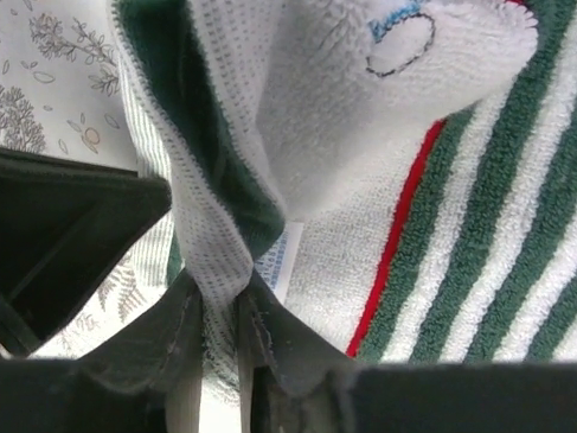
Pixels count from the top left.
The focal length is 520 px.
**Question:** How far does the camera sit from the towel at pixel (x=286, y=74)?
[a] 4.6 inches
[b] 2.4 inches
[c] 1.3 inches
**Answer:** [a] 4.6 inches

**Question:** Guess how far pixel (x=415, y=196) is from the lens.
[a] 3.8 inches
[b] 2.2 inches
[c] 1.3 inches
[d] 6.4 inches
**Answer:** [d] 6.4 inches

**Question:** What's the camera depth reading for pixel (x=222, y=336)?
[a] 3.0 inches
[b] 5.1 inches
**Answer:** [b] 5.1 inches

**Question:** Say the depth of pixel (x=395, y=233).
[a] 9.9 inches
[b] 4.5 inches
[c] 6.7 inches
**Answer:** [c] 6.7 inches

